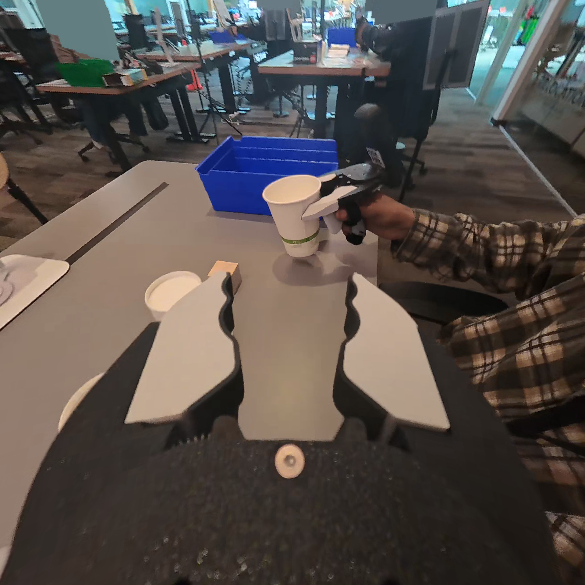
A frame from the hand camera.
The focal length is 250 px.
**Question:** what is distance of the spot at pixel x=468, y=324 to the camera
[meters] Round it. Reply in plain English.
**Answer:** From the lens, the spot at pixel x=468, y=324 is about 0.38 m away.

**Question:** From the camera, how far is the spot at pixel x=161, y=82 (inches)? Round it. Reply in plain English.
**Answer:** The spot at pixel x=161, y=82 is at a depth of 85 in.

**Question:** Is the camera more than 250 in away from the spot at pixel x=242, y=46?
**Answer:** no

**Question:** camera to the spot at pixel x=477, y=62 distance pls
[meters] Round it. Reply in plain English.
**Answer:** The spot at pixel x=477, y=62 appears at a camera distance of 4.02 m.

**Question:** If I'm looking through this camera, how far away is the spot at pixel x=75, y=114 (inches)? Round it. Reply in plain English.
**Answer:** The spot at pixel x=75, y=114 sits 94 in from the camera.

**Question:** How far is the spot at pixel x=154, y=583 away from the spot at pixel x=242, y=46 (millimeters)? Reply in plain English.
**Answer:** The distance separating the spot at pixel x=154, y=583 and the spot at pixel x=242, y=46 is roughly 4386 mm.

